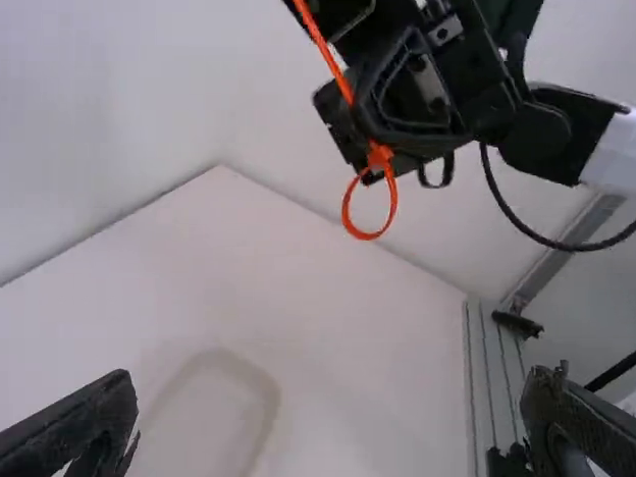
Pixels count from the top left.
Say the depth of the spot at pixel [142, 342]. Round it. 52 cm.
Compared with the spot at pixel [384, 20], is the spot at pixel [268, 173] farther from the camera? (Y/N) Y.
Answer this for the image: the spot at pixel [225, 446] closer to the camera than the spot at pixel [365, 350]? (Y/N) Y.
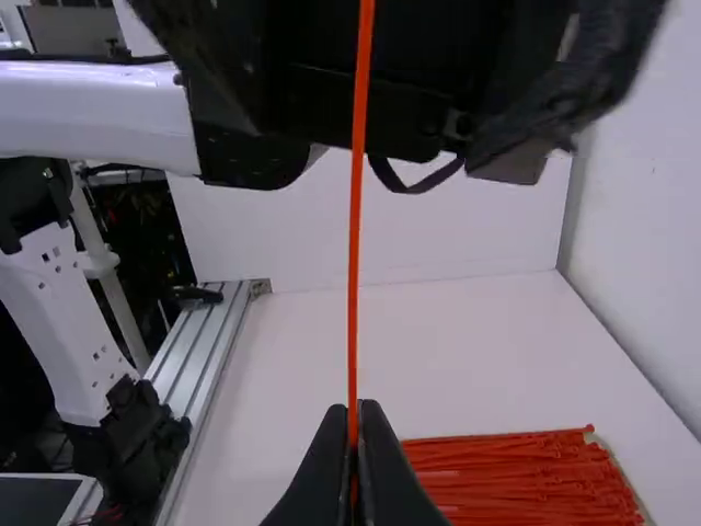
Say the depth of the spot at pixel [131, 69]. Round it. 24 cm.
Compared with the spot at pixel [349, 118], is the spot at pixel [107, 232] farther from the camera? (Y/N) Y.
Answer this for the image: the spot at pixel [429, 151] closer to the camera than the spot at pixel [218, 310]? (Y/N) Y.
